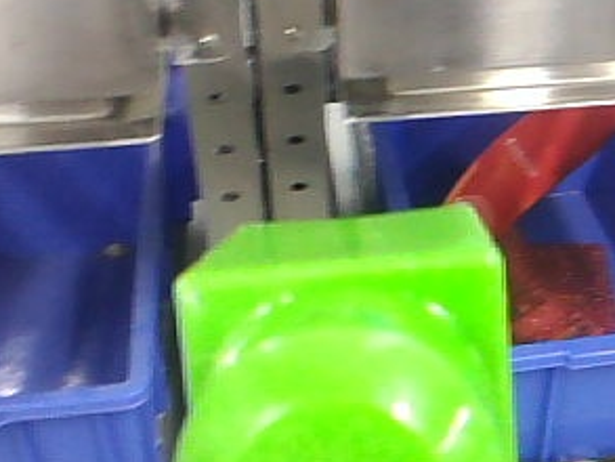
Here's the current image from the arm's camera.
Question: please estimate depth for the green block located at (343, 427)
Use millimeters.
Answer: Close to 88 millimeters.

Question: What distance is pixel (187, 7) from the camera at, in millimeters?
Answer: Estimated at 666 millimeters.

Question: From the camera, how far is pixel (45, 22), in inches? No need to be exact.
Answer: Depth: 25 inches.

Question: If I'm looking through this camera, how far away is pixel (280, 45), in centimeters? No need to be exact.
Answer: Close to 70 centimeters.

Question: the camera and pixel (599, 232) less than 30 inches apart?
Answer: no

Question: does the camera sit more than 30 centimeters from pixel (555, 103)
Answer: yes

